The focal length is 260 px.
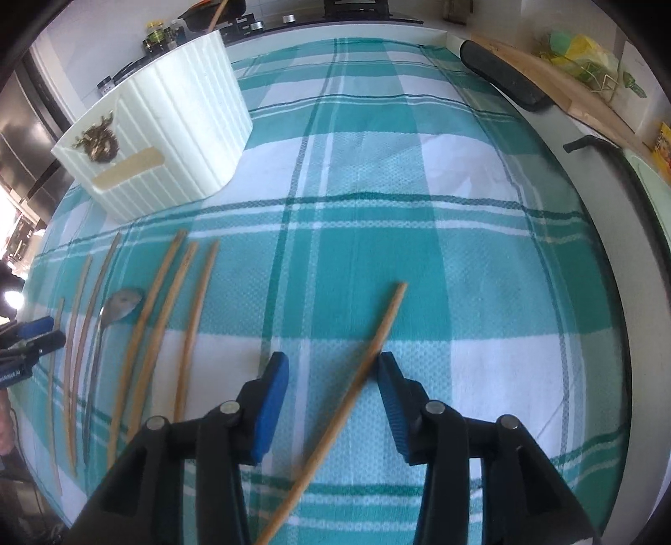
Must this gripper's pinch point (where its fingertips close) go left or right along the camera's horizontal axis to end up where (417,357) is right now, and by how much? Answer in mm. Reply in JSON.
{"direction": "right", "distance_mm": 41}

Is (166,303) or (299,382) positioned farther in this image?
(166,303)

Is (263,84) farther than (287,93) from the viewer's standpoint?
Yes

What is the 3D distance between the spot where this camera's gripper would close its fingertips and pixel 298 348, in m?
0.019

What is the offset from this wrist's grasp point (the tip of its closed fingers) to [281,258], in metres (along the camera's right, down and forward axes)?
(-0.032, -0.056, 0.025)

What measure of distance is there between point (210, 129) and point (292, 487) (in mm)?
234

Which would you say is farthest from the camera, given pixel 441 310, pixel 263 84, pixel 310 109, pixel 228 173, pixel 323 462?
pixel 263 84

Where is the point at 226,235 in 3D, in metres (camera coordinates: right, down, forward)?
(-0.073, -0.038, 0.167)

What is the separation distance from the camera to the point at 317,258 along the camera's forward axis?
0.151 m

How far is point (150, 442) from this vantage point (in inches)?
2.11

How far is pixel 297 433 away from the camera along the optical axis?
11.3 centimetres

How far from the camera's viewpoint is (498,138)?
0.184 metres

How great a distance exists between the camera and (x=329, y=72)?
279 millimetres

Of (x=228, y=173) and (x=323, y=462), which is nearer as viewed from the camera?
(x=323, y=462)

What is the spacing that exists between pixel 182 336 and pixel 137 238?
0.121m

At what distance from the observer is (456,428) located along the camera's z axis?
0.065m

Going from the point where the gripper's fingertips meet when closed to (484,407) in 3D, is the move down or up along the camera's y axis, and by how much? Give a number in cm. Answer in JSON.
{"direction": "down", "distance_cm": 2.3}

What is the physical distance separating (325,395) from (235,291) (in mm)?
80

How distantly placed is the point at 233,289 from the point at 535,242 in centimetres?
20.5

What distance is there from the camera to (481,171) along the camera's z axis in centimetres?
16.5

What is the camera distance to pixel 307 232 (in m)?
0.159

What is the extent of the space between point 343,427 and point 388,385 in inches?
1.44

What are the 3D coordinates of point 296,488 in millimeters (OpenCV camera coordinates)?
(-17, 99, 100)

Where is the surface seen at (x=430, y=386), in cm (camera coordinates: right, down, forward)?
(4.9, 4.7, 11.4)

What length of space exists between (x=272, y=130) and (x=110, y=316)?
22.1cm

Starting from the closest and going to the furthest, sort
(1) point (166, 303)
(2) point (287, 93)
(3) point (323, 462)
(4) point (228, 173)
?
(3) point (323, 462) < (1) point (166, 303) < (4) point (228, 173) < (2) point (287, 93)

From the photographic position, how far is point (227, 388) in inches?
4.94
